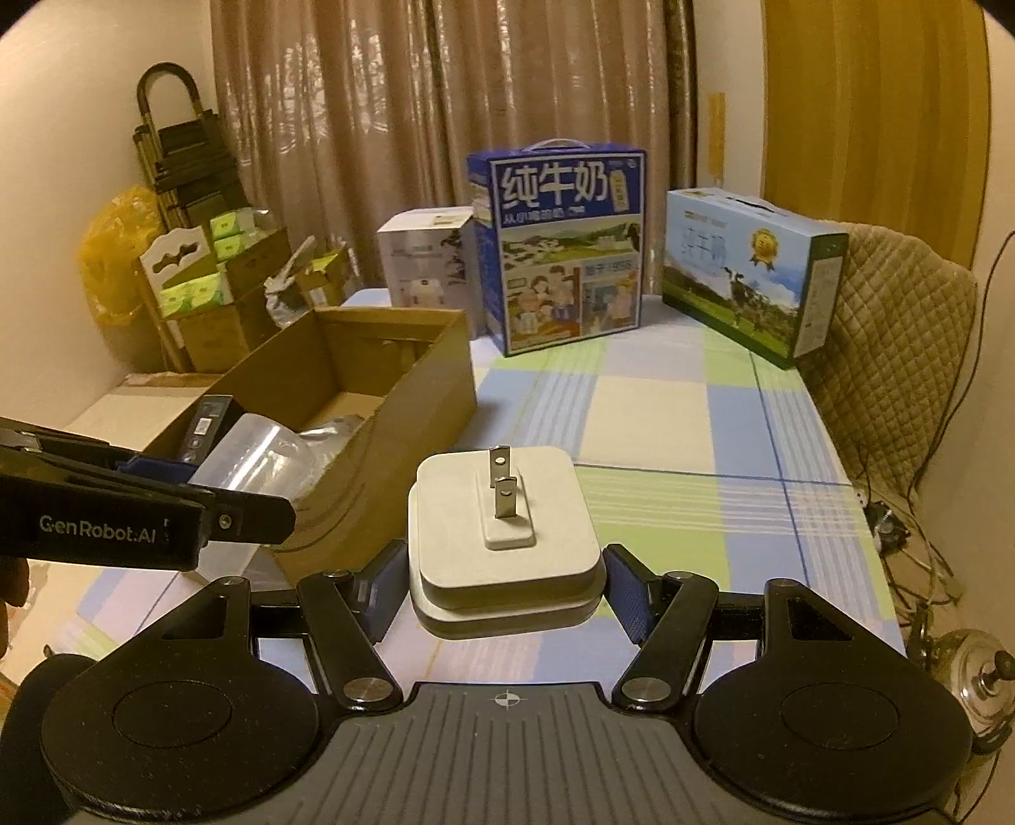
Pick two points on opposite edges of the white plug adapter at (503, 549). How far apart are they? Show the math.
Actual size ≈ 5.3 cm
Opposite edges: (492, 449), (513, 632)
Apparent size = √((513 − 492)² + (632 − 449)²) = 184 px
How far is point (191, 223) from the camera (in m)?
1.470
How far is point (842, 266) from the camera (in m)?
0.533
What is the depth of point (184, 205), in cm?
141.6
